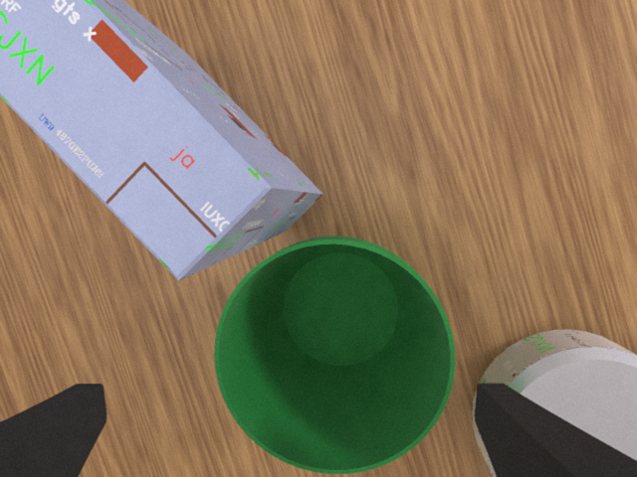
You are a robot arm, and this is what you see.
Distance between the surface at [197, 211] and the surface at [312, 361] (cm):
15.4 cm
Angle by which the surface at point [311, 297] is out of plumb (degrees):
90°
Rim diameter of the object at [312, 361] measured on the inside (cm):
7.8 cm
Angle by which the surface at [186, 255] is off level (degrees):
0°
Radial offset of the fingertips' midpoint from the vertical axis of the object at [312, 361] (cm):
1.1 cm
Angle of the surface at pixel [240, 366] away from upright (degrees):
3°
